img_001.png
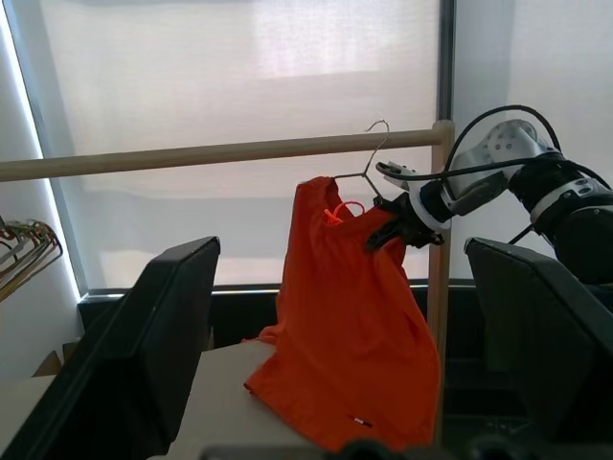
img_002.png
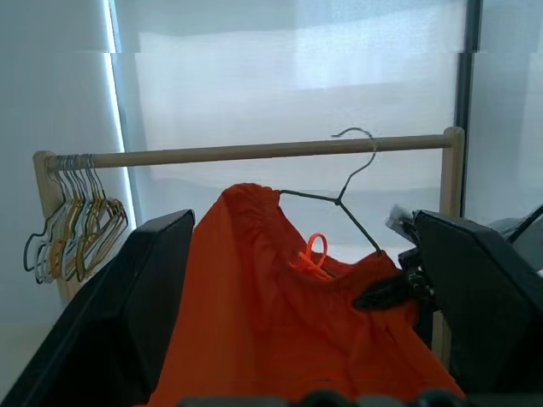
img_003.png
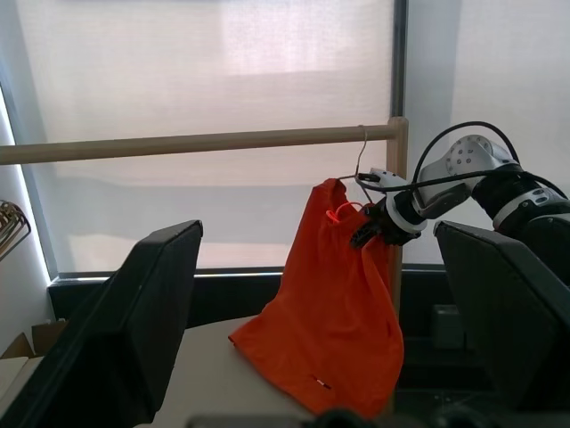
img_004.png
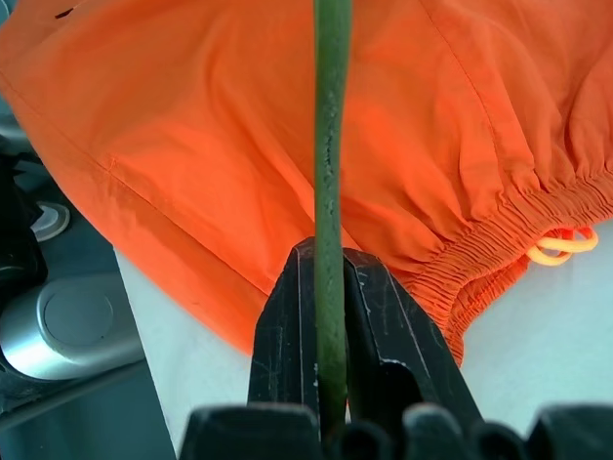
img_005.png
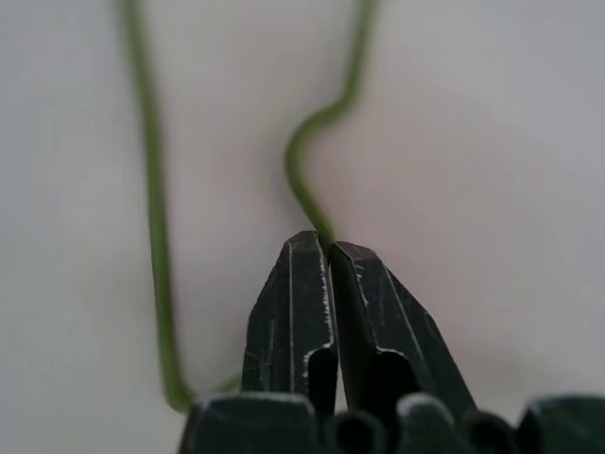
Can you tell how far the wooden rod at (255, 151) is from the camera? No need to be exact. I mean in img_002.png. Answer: The wooden rod at (255, 151) sits 63 cm from the camera.
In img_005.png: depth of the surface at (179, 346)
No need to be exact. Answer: Looking through the camera, the surface at (179, 346) is about 11 cm away.
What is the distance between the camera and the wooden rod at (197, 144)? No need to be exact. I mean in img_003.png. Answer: The depth of the wooden rod at (197, 144) is 63 cm.
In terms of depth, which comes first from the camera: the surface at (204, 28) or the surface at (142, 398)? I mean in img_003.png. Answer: Between the surface at (204, 28) and the surface at (142, 398), the lens is nearest to the surface at (142, 398).
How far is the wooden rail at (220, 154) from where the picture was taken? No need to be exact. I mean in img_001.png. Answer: The depth of the wooden rail at (220, 154) is 58 cm.
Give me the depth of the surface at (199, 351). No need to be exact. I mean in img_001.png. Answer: Relative to the camera, the surface at (199, 351) sits at a depth of 9 cm.
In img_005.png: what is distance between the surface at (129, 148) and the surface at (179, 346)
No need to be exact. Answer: The straight-line distance between the surface at (129, 148) and the surface at (179, 346) is 6 cm.
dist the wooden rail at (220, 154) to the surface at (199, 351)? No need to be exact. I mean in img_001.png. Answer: The real-world distance between the wooden rail at (220, 154) and the surface at (199, 351) is approximately 52 cm.
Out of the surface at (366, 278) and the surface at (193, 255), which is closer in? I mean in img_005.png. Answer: Out of the surface at (366, 278) and the surface at (193, 255), closest to the camera is the surface at (366, 278).
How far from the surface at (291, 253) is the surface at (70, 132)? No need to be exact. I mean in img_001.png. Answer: The Euclidean distance from the surface at (70, 132) to the surface at (291, 253) measures 70 cm.
